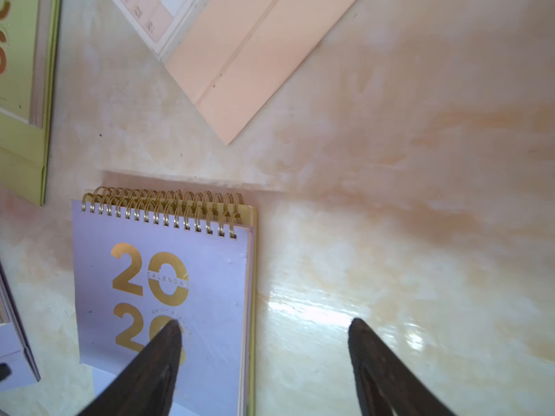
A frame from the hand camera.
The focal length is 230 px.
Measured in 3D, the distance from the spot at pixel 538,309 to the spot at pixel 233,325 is 16.4 cm.
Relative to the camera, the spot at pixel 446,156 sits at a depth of 13.3 cm.
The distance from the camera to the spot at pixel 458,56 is 12.6 cm.
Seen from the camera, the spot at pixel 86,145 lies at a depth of 19.9 cm.
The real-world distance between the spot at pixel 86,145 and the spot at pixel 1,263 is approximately 20.1 cm.
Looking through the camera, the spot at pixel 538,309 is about 13.1 cm away.
